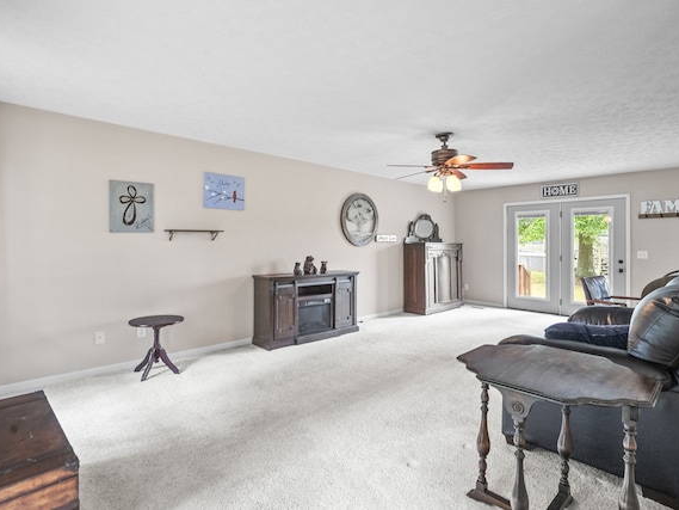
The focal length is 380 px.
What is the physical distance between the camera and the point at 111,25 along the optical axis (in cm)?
204

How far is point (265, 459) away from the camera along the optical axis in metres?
2.20

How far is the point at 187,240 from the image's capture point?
165 inches

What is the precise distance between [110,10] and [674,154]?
20.0 ft

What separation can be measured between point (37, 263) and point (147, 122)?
1.62 metres

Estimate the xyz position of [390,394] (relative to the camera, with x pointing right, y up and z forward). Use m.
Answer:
(0.43, -1.17, 3.16)

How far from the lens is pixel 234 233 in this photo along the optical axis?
4.59 metres

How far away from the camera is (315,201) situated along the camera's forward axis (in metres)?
5.53

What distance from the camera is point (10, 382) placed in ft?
10.3

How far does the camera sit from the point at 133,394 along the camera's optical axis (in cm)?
311

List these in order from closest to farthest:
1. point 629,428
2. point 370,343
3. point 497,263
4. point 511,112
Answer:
point 629,428
point 511,112
point 370,343
point 497,263

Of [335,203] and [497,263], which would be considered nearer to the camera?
[335,203]

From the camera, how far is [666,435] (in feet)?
5.91

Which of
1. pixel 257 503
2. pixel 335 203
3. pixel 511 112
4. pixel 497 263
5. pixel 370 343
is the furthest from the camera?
pixel 497 263

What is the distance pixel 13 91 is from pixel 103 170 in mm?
885

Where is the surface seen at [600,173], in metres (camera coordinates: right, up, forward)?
(4.14, 1.29, 6.07)

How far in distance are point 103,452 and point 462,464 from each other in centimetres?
215

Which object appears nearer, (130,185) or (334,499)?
(334,499)

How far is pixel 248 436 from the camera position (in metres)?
2.46

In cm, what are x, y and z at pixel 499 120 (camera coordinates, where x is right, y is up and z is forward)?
(150, 127, 358)

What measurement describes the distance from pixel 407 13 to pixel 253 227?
3299 millimetres

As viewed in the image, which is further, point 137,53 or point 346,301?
point 346,301

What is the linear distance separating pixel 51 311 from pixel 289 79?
9.58 feet
